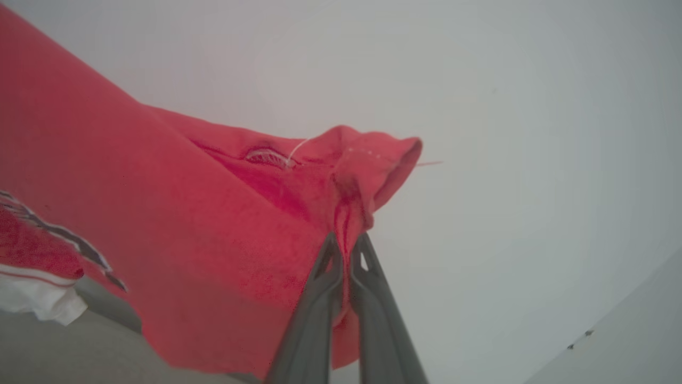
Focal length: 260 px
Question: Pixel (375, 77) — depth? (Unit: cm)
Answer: Depth: 23.8 cm.

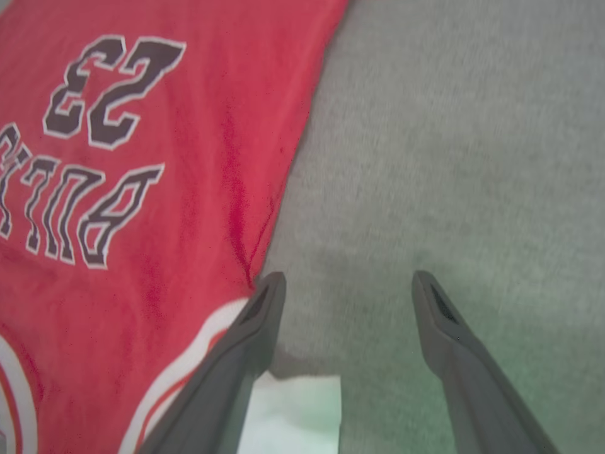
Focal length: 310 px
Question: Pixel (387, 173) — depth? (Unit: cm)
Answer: Depth: 14.1 cm.

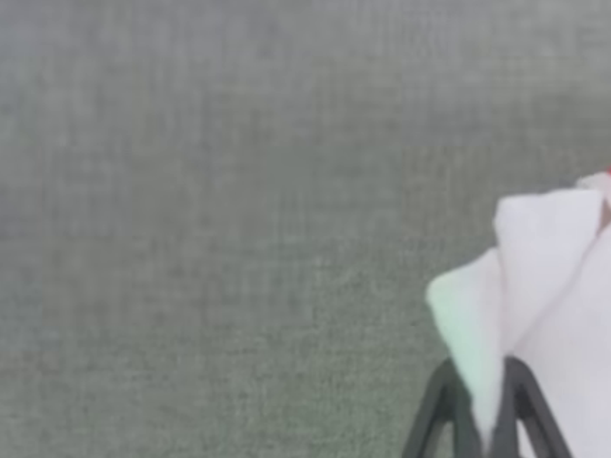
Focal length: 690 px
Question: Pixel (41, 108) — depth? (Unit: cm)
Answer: Depth: 22.0 cm.

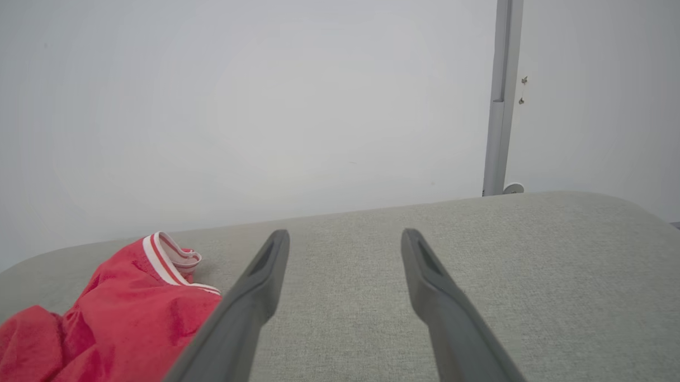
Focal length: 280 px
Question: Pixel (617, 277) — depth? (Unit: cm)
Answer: Depth: 24.3 cm.

